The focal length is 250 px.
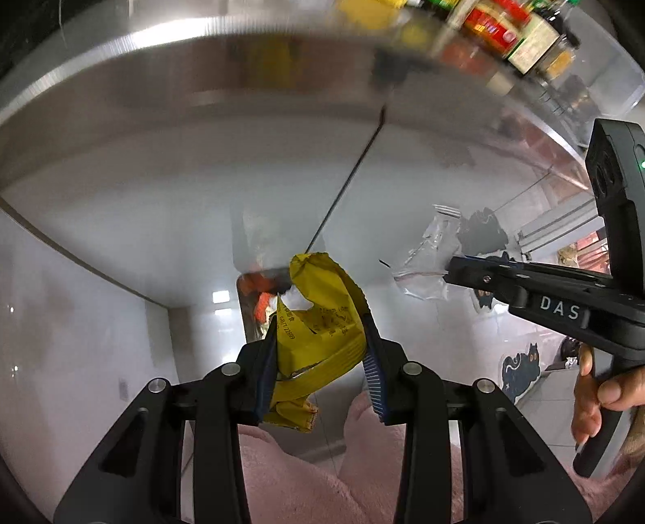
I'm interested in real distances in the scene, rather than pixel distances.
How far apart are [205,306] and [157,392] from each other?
2.464ft

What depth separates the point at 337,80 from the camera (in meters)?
0.13

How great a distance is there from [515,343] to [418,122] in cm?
148.1

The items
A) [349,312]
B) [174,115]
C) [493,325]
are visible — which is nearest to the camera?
[349,312]

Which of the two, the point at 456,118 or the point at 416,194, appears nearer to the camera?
the point at 456,118

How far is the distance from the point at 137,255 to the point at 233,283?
276 millimetres

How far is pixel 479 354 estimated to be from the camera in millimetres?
977

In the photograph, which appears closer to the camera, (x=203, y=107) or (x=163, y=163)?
(x=203, y=107)

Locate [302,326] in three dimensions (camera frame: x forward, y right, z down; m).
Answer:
(0.096, -0.008, 0.025)

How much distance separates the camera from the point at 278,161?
7.61 inches

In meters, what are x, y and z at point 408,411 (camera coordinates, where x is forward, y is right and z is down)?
(0.061, 0.025, 0.044)

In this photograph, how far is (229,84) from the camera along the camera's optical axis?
0.11 metres

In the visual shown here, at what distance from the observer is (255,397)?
0.07 metres

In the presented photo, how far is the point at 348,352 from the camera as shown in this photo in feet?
0.30

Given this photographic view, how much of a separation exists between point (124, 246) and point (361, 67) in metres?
0.32

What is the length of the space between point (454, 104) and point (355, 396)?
0.87 meters

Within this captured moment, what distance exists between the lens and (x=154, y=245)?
270mm

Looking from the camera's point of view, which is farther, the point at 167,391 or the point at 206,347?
the point at 206,347

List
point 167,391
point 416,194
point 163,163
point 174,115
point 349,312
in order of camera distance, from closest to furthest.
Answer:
point 167,391 → point 349,312 → point 174,115 → point 163,163 → point 416,194

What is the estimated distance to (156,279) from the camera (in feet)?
1.28

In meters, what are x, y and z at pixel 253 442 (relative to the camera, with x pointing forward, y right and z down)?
(0.430, -0.151, 0.395)

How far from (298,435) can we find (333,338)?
0.82m

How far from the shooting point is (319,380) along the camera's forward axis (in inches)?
3.61
